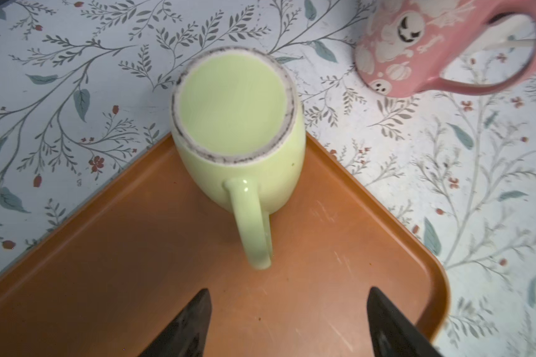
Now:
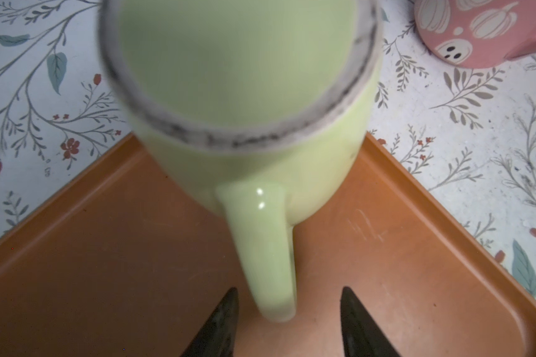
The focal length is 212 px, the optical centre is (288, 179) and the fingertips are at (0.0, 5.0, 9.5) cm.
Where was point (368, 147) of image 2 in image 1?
[322, 156]
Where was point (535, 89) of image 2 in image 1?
[439, 111]
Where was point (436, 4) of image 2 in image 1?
[365, 56]
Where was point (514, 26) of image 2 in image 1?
[411, 74]
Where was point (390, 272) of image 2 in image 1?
[339, 243]
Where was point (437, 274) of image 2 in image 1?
[372, 242]
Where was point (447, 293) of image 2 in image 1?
[379, 255]
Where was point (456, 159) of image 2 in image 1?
[386, 162]
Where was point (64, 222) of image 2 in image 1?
[96, 219]
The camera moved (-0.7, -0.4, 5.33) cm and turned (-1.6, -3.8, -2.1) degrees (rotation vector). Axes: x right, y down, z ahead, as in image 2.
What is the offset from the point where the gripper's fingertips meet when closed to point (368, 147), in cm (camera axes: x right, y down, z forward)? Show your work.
Same point in image 1: (322, 156)
Lens distortion: small
With the camera's turn undone = (322, 156) rotated by (1.6, 3.8, 2.1) degrees = (338, 151)
Disparity in x = 338 - 368 = -30 px
Pixels from centre = 338 - 288 = 50 px
Depth = (focal length · move right - pixels from centre · move ahead) / disparity = (212 · (-0.7) - 50 · 5.33) / (-30) = (-148.4 - 266.5) / (-30) = -414.9 / (-30) = 13.8 cm
Right of the camera ≈ 5.2 cm
Down from the camera ≈ -1.9 cm
Offset = (right, down, depth) - fingertips = (5.2, -1.9, 13.8) - (0.0, 5.0, 9.5) = (5.2, -6.9, 4.3) cm
Would closing now pinch that exact spot? no
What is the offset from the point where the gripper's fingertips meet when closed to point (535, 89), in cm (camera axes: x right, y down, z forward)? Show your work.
Same point in image 1: (439, 111)
Lens distortion: small
With the camera's turn undone = (439, 111) rotated by (1.6, 3.8, 2.1) degrees = (466, 107)
Disparity in x = 466 - 535 = -69 px
Pixels from centre = 466 - 288 = 178 px
Depth = (focal length · move right - pixels from centre · move ahead) / disparity = (212 · (-0.7) - 178 · 5.33) / (-69) = (-148.4 - 948.74) / (-69) = -1097.14 / (-69) = 15.9 cm
Right of the camera ≈ 18.6 cm
Down from the camera ≈ -6.4 cm
Offset = (right, down, depth) - fingertips = (18.6, -6.4, 15.9) - (0.0, 5.0, 9.5) = (18.6, -11.4, 6.4) cm
Would closing now pinch that exact spot? no
